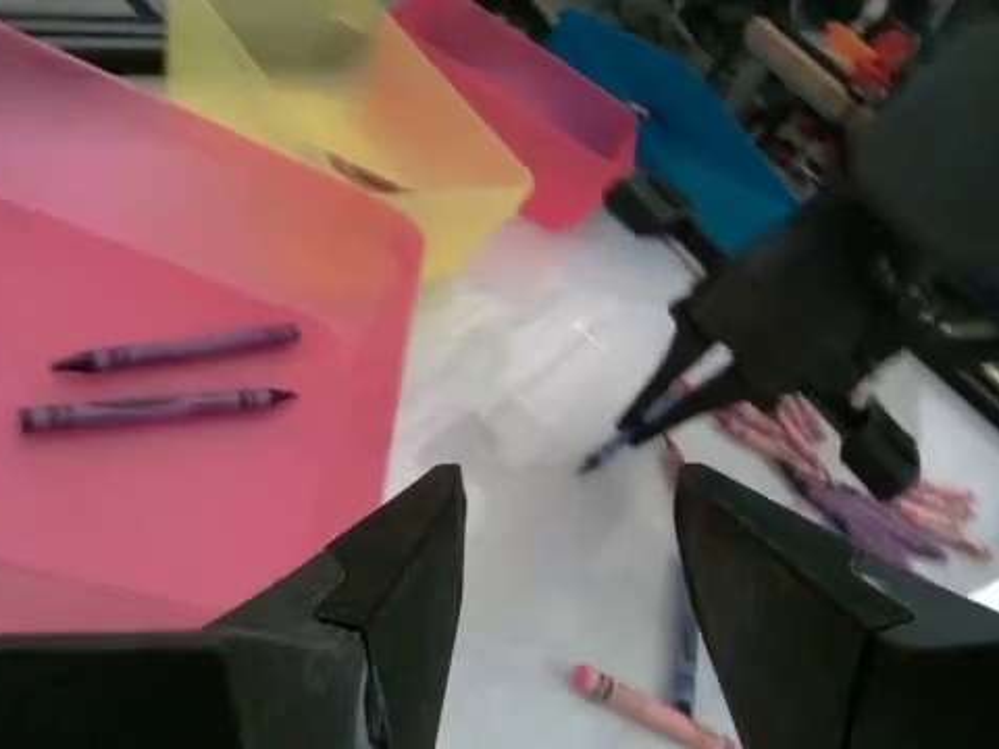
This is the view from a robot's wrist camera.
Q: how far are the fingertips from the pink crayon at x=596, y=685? 18.8 cm
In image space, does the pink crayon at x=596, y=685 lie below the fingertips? yes
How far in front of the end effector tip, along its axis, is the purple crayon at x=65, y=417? 10.7 cm
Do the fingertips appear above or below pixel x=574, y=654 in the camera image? above
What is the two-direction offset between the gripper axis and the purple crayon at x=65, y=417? 15.8 cm to the left, 3.2 cm down
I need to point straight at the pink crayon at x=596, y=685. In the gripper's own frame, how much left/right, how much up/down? 2.4 cm to the right, 14.9 cm down
